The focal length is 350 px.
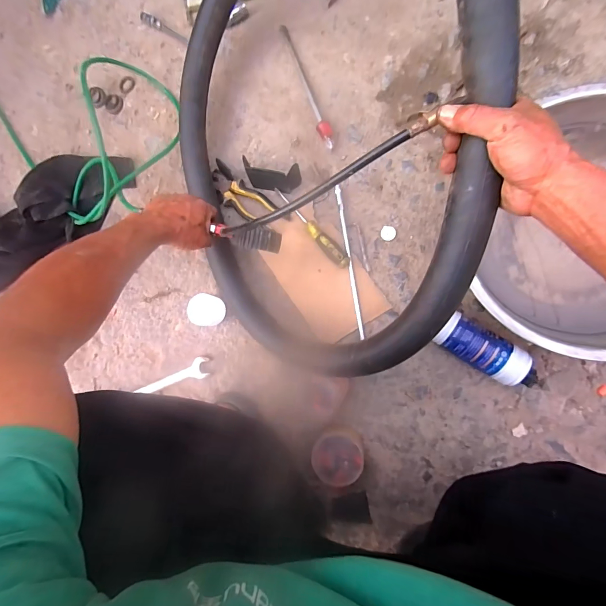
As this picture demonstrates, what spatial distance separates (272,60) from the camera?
0.70 meters

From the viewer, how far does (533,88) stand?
2.018 ft

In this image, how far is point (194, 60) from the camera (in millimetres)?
623

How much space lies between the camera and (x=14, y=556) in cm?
17.0

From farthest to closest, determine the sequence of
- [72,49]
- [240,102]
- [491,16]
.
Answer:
[72,49] → [240,102] → [491,16]

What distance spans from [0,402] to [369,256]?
53.7 centimetres

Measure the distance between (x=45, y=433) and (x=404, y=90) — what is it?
71.3 cm

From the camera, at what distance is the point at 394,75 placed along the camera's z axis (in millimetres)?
645

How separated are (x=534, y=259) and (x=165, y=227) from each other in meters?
0.57

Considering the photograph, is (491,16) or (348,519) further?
(348,519)

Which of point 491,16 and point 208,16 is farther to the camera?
point 208,16

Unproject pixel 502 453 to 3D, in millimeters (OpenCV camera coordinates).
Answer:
(328, 248, 582)

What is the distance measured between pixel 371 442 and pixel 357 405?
2.58 inches

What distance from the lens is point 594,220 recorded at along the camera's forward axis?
0.28m

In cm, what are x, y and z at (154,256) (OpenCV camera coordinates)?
(-30.1, -9.4, 71.7)

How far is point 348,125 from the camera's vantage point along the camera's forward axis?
651 millimetres

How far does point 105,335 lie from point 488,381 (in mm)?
737

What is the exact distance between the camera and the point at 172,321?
2.314 ft

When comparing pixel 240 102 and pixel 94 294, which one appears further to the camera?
pixel 240 102

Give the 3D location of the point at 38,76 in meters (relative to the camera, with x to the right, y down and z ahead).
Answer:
(-0.608, -0.520, 0.811)

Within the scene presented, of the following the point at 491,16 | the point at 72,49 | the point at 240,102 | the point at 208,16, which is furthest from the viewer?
the point at 72,49

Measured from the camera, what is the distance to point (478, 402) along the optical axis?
0.59 meters

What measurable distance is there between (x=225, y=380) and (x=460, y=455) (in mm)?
436
